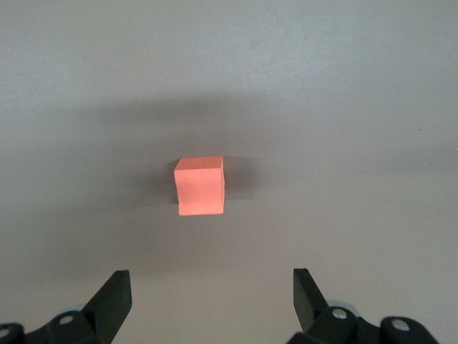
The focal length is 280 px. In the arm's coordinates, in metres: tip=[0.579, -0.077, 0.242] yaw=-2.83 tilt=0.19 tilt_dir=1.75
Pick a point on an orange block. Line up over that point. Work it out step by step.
Orange block: pixel (199, 185)
Where the gripper would land: (225, 164)
Error right in the picture ≈ -0.034 m
Error up in the picture ≈ -0.016 m
Picture right, in the arm's axes = (cos(yaw), sin(yaw)) = (cos(-2.83), sin(-2.83)) = (-0.952, -0.307)
Picture up, in the arm's axes = (-sin(yaw), cos(yaw)) = (0.307, -0.952)
Move = error right × picture right + error up × picture up = -0.034 × (-0.952, -0.307) + (-0.016) × (0.307, -0.952) = (0.027, 0.026) m
Target = tip + move = (0.579, -0.077) + (0.027, 0.026) = (0.606, -0.051) m
Length of the move = √(0.027² + 0.026²) = 0.037 m
Lined up before moving (within 0.02 m)? 0.037 ≥ 0.02, so no
